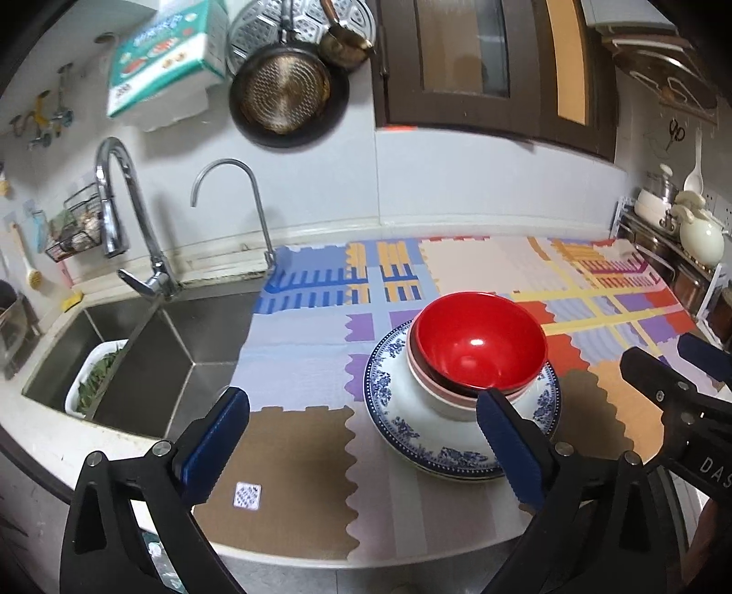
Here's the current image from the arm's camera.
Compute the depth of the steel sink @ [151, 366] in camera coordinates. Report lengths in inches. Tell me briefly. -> The camera sees the steel sink @ [151, 366] at a depth of 18.4 in.
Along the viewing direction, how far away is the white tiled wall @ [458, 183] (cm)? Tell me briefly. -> Measured from the camera, the white tiled wall @ [458, 183] is 53.1 cm away.
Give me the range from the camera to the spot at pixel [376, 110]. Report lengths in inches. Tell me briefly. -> The spot at pixel [376, 110] appears at a camera distance of 19.0 in.
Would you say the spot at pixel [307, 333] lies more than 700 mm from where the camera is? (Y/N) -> N
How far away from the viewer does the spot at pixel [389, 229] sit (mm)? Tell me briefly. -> The range from the camera to the spot at pixel [389, 229] is 577 mm.
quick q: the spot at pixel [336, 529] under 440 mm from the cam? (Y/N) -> Y
